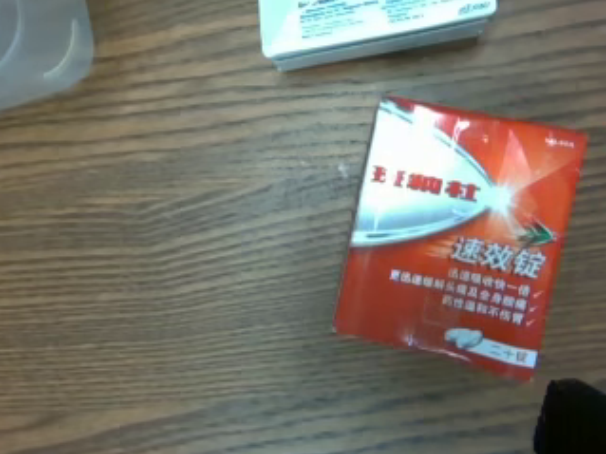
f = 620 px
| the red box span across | 6.8 centimeters |
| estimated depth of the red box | 20.9 centimeters |
